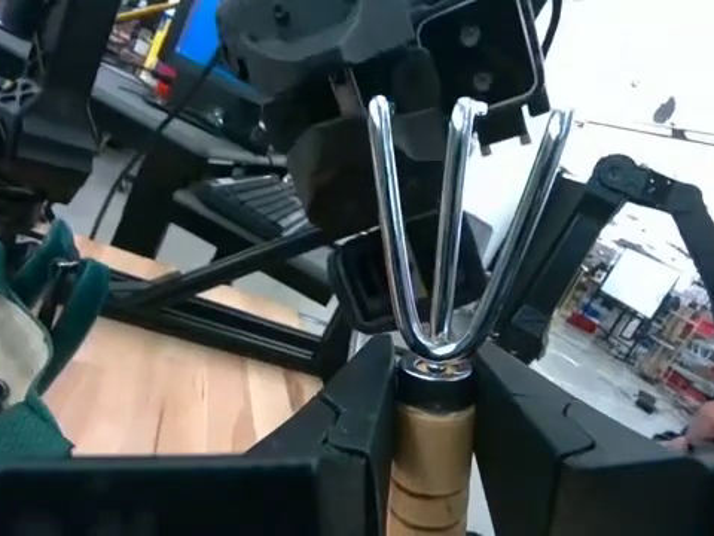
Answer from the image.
Which is at a greater distance from the camera, the surface at (x=314, y=51) or the surface at (x=634, y=79)?

surface at (x=634, y=79)

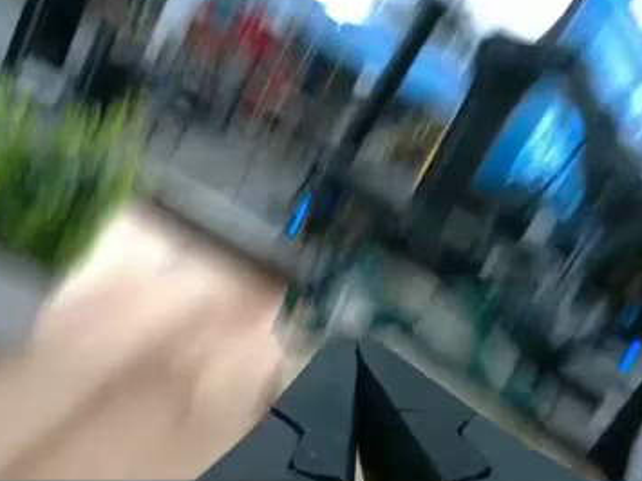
Which is at a greater distance from the camera, the small green potted plant at (x=29, y=201) or the surface at (x=228, y=67)?

surface at (x=228, y=67)

